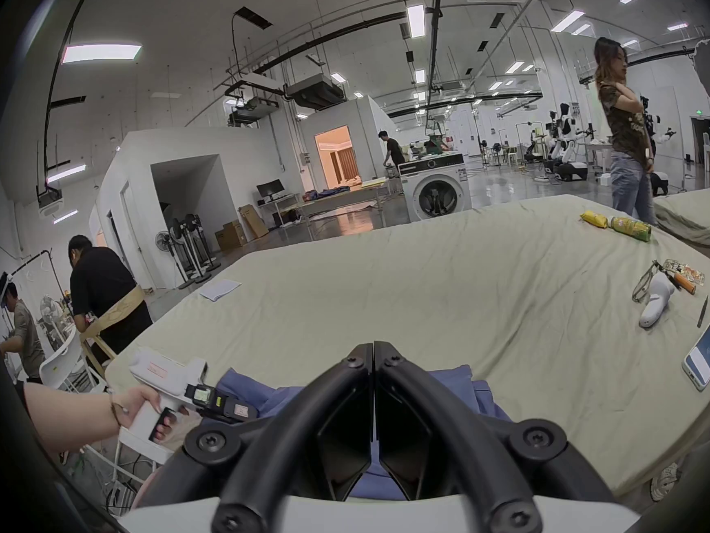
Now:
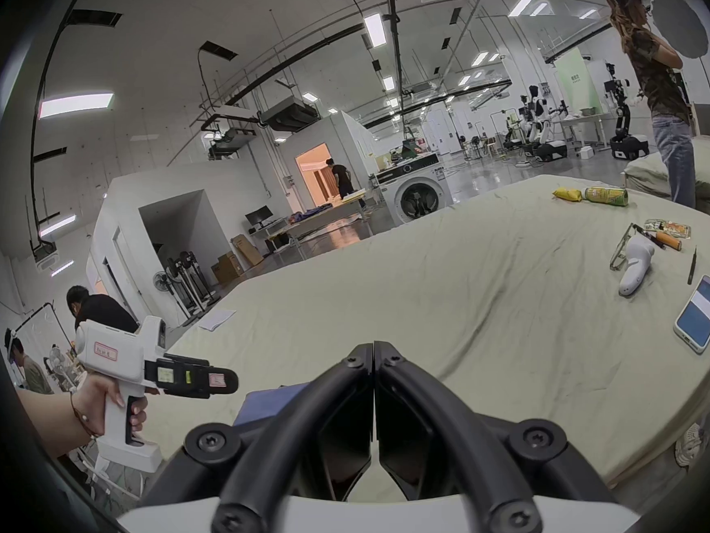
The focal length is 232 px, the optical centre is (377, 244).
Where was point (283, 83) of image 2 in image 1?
[313, 59]
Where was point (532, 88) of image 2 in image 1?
[563, 106]
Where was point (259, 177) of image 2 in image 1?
[276, 150]
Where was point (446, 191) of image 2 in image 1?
[466, 193]
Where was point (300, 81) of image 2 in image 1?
[331, 60]
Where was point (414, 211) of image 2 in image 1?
[430, 208]
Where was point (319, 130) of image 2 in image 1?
[342, 112]
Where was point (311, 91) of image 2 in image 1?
[341, 72]
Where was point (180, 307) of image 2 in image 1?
[179, 269]
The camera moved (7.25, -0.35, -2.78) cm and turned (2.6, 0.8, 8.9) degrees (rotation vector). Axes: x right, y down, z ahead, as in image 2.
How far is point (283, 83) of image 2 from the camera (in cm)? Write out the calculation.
Match in image 1: (313, 59)
Lens distortion: too large to triangulate
Depth by eye ≈ 629.5 cm
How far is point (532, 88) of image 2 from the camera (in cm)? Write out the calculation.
Match in image 1: (563, 106)
Lens distortion: too large to triangulate
Depth by eye ≈ 325.6 cm
